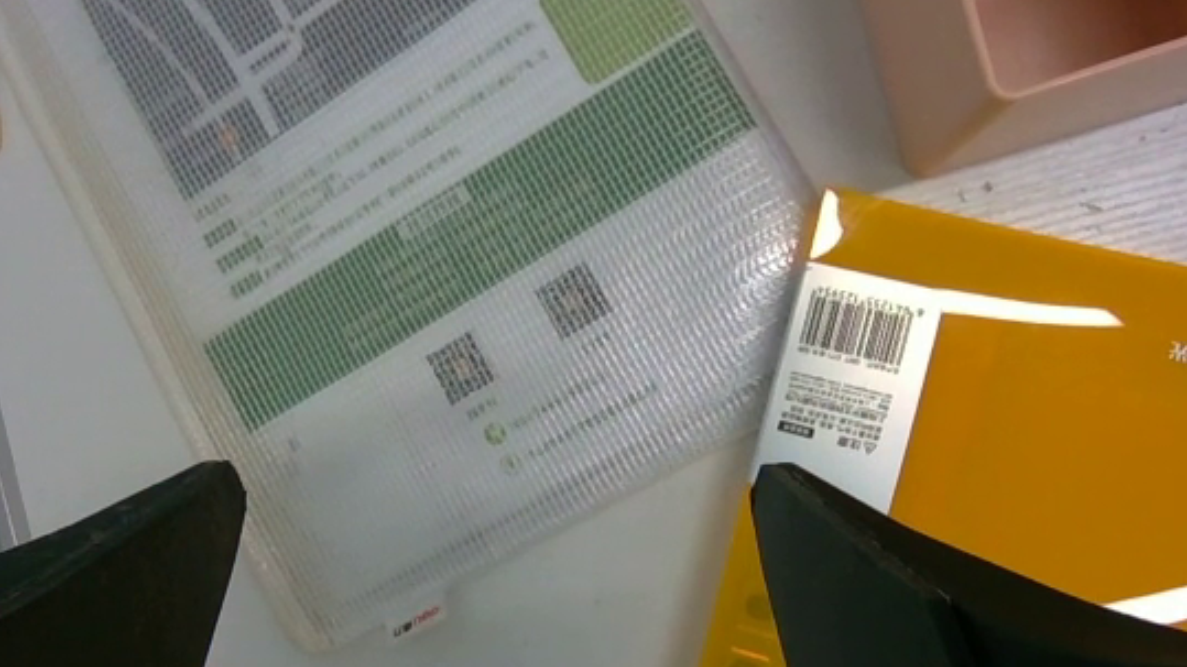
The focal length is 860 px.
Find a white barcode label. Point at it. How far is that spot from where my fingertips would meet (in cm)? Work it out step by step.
Where the fingertips would meet: at (494, 482), depth ~ 14.9 cm
White barcode label: at (857, 355), depth ~ 25.6 cm
Ahead = object depth - fingertip depth = 25.6 - 14.9 = 10.7 cm
Right of the fingertips ~ 10.4 cm
Down from the fingertips ~ -2.6 cm
Distance = sqrt(ahead**2 + right**2 + down**2) = sqrt(10.7**2 + 10.4**2 + (-2.6)**2) = 15.1 cm
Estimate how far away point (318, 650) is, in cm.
31.5
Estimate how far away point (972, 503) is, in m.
0.255
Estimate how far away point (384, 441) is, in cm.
30.6
